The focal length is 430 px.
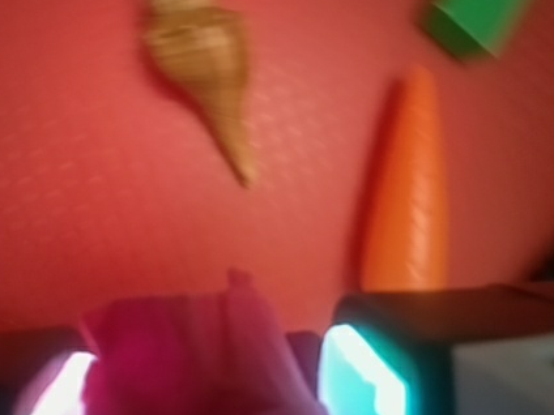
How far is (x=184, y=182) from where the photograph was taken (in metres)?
0.166

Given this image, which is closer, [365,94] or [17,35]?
[17,35]

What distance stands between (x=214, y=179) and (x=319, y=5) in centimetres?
8.1

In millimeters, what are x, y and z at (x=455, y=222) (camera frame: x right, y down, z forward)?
(78, 7, 199)

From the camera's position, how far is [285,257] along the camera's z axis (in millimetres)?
179

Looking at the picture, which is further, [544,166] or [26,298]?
[544,166]

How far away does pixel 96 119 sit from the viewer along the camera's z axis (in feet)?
0.508

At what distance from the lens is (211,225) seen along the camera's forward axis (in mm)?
170

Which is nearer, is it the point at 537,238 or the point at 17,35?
the point at 17,35

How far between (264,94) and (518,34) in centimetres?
12.4

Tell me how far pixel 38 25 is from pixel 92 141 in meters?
0.047

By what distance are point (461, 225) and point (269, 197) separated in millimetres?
88

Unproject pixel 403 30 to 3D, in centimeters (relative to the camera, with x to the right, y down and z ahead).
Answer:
(5.3, -7.4, 18.5)

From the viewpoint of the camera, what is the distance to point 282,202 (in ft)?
0.581

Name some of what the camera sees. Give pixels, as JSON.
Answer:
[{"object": "red paper", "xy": [208, 402]}]

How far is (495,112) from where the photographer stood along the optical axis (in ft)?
0.660

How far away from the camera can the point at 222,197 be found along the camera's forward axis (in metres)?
0.171

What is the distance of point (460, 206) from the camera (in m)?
0.199
